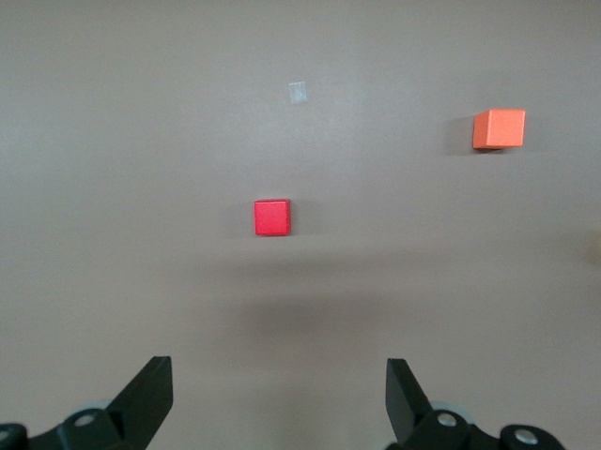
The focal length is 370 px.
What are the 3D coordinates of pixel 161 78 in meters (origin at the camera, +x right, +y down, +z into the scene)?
(-0.213, -0.226, 0.541)

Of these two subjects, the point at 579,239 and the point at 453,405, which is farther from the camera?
the point at 453,405

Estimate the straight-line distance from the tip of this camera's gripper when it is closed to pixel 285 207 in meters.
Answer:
0.370

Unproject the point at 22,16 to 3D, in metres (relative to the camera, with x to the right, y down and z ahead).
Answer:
(-0.414, -0.314, 0.534)

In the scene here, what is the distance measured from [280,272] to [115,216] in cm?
27.7

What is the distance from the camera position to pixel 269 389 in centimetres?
61.1

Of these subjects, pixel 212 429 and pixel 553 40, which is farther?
pixel 212 429

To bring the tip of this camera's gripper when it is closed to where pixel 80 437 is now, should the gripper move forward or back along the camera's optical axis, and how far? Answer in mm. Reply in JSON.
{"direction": "back", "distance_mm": 68}

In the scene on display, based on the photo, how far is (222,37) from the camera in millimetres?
530

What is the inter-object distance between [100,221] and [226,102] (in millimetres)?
277

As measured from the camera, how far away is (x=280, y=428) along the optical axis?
0.622 meters

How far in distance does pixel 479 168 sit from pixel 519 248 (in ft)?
0.471

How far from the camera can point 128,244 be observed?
1.907ft

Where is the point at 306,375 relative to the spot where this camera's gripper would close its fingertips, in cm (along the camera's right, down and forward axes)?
(1.6, 18.2, 44.1)

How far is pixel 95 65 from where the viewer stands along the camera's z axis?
0.541m

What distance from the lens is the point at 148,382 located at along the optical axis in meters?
0.127

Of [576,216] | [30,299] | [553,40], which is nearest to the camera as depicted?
[553,40]

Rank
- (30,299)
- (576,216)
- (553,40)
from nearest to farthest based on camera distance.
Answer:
(553,40) → (576,216) → (30,299)

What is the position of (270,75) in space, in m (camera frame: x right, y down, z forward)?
(-0.048, -0.228, 0.537)

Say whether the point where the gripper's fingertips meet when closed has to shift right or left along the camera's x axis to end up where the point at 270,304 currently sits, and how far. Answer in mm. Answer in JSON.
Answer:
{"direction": "left", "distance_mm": 42}

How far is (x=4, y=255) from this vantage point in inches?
23.24

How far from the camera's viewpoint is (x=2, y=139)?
0.562 meters

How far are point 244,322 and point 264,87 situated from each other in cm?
36.9

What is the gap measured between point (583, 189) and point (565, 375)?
0.304 meters

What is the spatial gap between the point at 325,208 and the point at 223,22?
31.2 cm

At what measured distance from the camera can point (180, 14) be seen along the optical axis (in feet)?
1.729

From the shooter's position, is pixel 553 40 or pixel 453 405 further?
pixel 453 405
